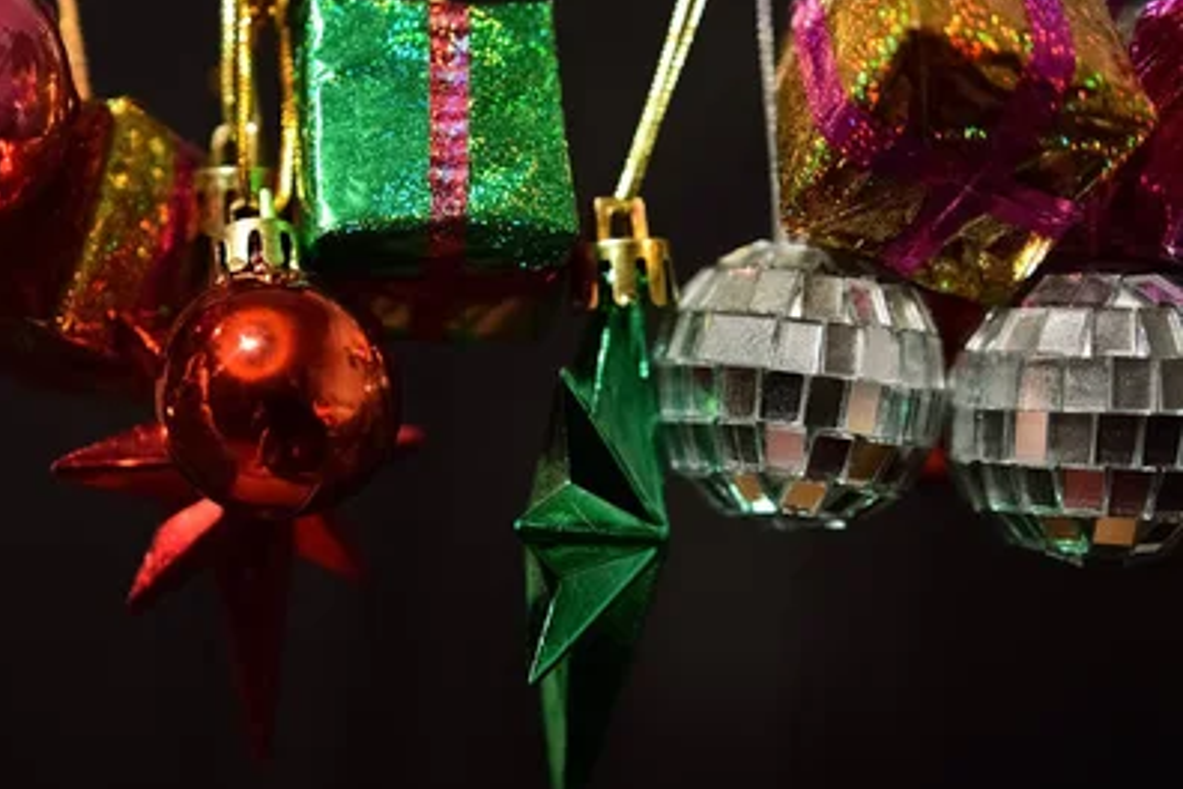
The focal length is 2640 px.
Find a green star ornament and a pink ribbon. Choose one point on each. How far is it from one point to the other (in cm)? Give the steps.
Green star ornament: pixel (595, 506), depth ≈ 28.1 cm
Pink ribbon: pixel (449, 130), depth ≈ 27.1 cm
Offset across the image ≈ 4.2 cm
Depth offset = 28.1 - 27.1 = 1.0 cm
Straight-line distance = √(offset across the image² + depth offset²) = √(4.2² + 1.0²) = 4.3 cm
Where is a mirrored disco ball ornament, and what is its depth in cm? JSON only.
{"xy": [799, 387], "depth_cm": 27.7}
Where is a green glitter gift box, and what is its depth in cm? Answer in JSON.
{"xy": [434, 162], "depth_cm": 26.9}
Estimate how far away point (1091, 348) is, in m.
0.275
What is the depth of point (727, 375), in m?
0.280
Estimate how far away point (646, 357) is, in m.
0.291
